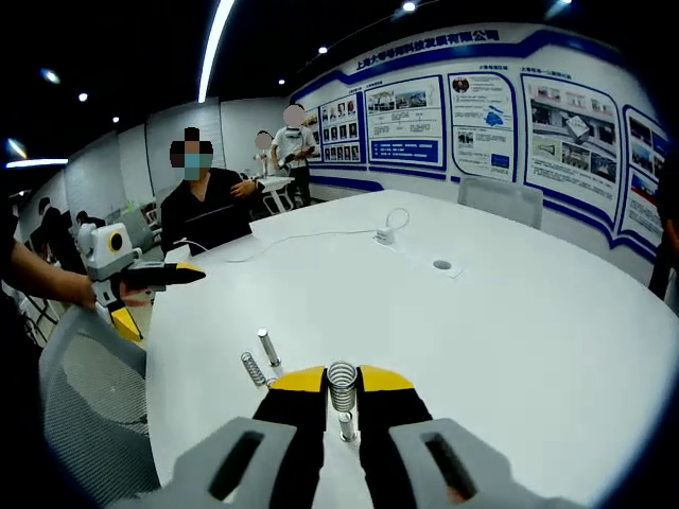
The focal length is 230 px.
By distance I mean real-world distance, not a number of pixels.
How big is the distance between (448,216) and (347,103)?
2891 mm

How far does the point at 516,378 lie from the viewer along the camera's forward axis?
0.193 meters

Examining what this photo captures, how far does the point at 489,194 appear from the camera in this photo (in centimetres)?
83.2

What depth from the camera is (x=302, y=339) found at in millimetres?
300

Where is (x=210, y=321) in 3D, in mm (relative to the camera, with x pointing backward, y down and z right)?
(-336, 104, -234)

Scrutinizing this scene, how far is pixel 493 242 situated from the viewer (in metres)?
0.548

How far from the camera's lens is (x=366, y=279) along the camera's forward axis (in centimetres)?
42.8

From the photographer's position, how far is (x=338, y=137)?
3.123m

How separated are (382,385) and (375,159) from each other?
3029mm

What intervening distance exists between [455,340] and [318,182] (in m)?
4.231

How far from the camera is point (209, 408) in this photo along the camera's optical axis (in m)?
0.191

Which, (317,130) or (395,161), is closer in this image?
(395,161)

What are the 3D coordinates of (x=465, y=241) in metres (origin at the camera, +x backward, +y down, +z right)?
(-0.559, -0.061, 0.341)

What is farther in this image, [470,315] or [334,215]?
[334,215]

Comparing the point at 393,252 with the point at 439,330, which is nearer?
the point at 439,330

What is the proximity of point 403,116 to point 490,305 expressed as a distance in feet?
8.248

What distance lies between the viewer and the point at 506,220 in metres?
0.737
